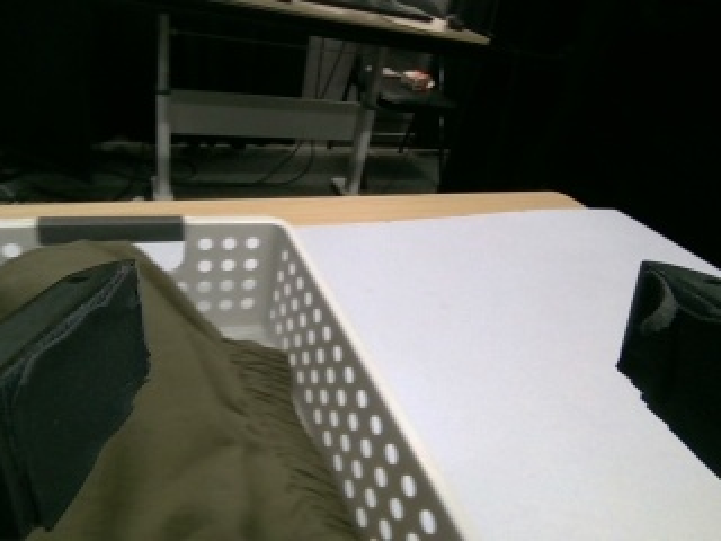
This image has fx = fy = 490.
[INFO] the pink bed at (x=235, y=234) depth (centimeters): not found
[INFO] depth of the point at (x=230, y=163) (centimeters): 221
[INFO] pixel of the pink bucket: can't see any pink bucket
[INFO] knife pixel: no knife in view
[INFO] the point at (x=591, y=314) camera range (centimeters): 45
[INFO] basket wall (x, y): (x=336, y=373)
